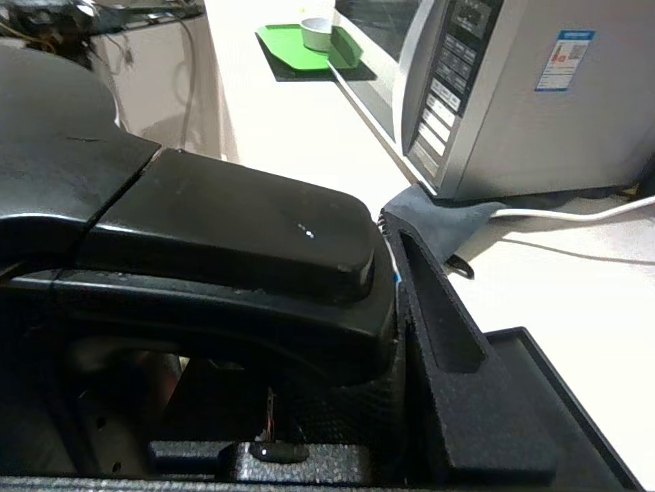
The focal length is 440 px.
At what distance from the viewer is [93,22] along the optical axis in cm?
102.5

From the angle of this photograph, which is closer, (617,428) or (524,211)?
(617,428)

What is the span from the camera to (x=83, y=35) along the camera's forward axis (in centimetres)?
103.7

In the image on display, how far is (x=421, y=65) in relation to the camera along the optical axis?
1.874 ft

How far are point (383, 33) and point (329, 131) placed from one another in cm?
17.7

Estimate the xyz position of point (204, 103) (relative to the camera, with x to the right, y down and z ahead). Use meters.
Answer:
(-0.424, -0.486, 1.481)

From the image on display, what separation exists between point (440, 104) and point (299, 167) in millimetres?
229

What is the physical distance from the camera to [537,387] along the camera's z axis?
432 millimetres

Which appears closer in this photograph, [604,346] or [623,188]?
[604,346]

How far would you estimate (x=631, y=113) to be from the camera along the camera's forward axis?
1.971 ft

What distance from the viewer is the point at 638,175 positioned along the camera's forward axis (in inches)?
27.69

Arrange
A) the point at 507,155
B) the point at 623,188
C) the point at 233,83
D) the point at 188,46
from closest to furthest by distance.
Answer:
1. the point at 507,155
2. the point at 623,188
3. the point at 233,83
4. the point at 188,46

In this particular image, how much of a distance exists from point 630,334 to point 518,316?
12.9 centimetres

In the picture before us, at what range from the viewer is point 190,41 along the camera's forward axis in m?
1.375

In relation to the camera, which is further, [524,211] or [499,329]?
[524,211]

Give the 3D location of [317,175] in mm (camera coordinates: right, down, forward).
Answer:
(-16, -107, 675)

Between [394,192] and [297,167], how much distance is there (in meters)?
0.153

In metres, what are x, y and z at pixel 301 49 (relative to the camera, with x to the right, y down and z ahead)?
(-0.061, -0.457, 1.025)

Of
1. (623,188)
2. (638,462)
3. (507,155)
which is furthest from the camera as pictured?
(623,188)

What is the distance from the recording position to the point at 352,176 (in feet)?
2.232

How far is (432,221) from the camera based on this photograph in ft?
1.839

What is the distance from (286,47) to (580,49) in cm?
69.1

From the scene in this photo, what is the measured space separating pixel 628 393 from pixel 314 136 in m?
0.555
